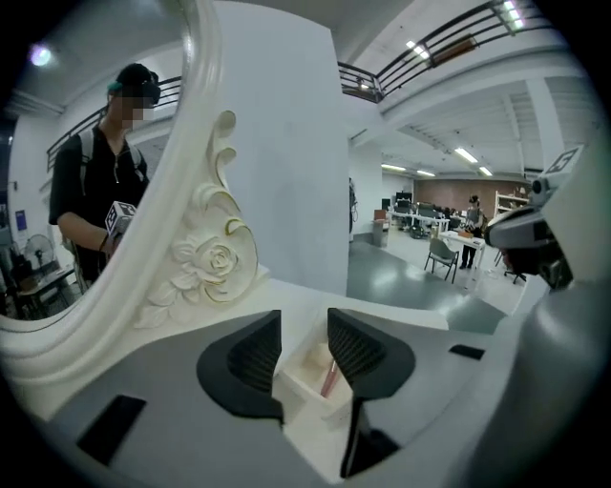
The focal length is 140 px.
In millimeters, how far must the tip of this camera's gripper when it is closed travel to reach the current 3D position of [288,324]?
124

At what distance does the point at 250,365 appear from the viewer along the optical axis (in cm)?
6.2

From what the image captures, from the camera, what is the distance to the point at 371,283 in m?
1.98

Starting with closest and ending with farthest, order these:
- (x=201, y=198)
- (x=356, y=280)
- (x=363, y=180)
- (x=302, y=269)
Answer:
(x=201, y=198)
(x=302, y=269)
(x=356, y=280)
(x=363, y=180)

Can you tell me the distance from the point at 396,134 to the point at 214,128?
4267mm

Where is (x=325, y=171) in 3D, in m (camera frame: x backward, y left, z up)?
(-0.537, -0.084, 0.280)

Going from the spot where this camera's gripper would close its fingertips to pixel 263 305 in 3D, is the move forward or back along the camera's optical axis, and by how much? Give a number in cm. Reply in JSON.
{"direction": "forward", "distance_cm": 13.3}

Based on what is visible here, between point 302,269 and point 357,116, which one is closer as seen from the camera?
point 302,269

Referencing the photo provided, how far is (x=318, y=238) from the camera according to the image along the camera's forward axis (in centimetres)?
59.1

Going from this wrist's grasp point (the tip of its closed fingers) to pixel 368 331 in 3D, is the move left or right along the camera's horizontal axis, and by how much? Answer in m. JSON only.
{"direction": "right", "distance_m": 0.024}

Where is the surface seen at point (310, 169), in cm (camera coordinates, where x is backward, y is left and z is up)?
(-51.8, -2.7, 27.7)

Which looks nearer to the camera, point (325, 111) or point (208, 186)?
point (208, 186)

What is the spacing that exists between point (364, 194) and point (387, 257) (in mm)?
1922

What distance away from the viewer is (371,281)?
2017 millimetres

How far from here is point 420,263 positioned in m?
2.38

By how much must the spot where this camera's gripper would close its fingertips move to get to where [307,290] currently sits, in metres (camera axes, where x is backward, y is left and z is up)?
(-0.176, 0.000, -0.047)

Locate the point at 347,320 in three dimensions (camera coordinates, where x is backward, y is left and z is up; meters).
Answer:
(-0.076, -0.026, -0.047)

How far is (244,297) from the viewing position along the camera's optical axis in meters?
0.25

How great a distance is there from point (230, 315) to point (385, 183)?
5.08 metres

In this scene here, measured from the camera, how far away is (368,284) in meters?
1.96

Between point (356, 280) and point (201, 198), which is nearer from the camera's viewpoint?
point (201, 198)

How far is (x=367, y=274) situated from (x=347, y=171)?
202.7 cm

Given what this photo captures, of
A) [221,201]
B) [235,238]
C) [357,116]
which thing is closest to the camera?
[221,201]

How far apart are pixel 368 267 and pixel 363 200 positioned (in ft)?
7.04

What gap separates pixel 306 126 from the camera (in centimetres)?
47.1

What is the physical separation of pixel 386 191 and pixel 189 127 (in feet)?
16.52

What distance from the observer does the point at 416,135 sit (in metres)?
2.42
